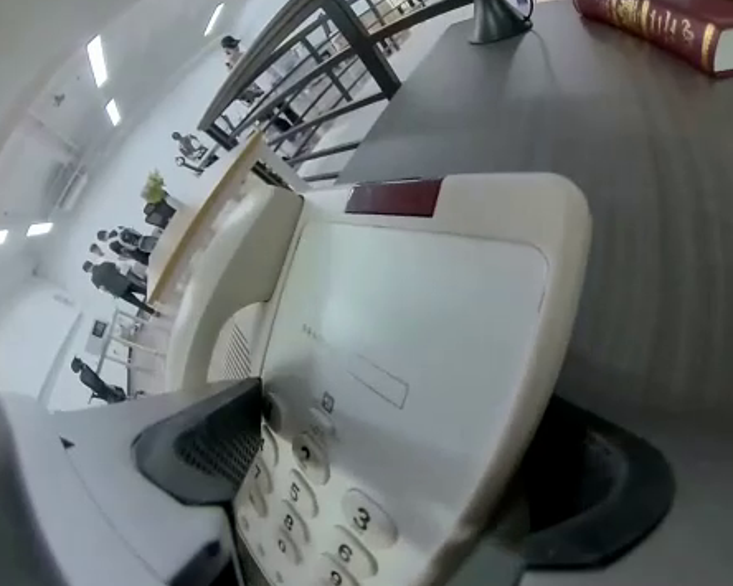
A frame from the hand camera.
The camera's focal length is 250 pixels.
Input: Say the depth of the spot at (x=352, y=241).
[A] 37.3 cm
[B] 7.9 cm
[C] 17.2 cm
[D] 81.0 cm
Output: B
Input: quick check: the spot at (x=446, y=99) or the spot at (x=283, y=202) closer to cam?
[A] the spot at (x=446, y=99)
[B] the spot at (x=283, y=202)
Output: B
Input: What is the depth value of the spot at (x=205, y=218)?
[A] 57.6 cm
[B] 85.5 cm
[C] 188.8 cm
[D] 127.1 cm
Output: B
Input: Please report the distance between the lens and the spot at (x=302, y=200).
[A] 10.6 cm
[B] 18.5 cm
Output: A
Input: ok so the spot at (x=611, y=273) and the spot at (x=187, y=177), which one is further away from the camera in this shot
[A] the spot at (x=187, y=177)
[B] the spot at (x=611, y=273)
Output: A
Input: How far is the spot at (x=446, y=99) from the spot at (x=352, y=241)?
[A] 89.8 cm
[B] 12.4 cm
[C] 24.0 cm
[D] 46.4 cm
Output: C
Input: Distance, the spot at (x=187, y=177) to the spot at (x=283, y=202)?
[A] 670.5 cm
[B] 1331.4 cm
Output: A
